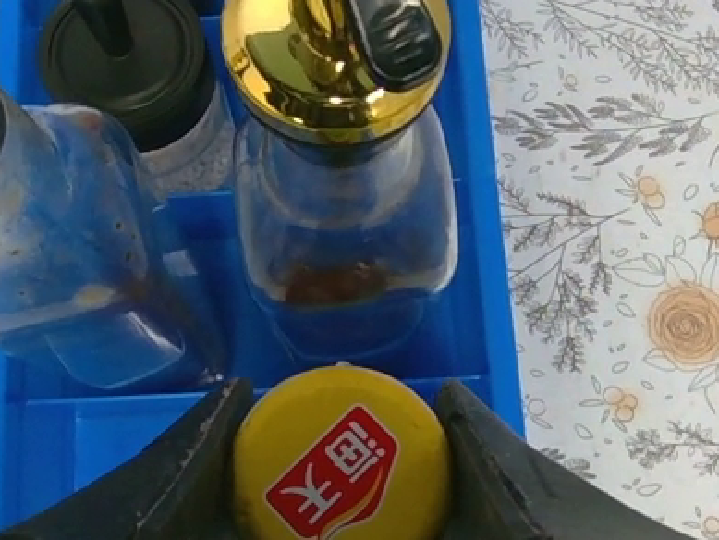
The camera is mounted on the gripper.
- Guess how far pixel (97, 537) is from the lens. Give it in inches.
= 3.0
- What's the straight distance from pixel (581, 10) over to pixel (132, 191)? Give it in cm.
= 30.9
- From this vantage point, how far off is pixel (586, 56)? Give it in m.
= 0.420
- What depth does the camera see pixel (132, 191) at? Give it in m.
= 0.200
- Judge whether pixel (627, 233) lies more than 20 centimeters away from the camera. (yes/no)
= yes
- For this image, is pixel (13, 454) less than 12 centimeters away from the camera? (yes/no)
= no
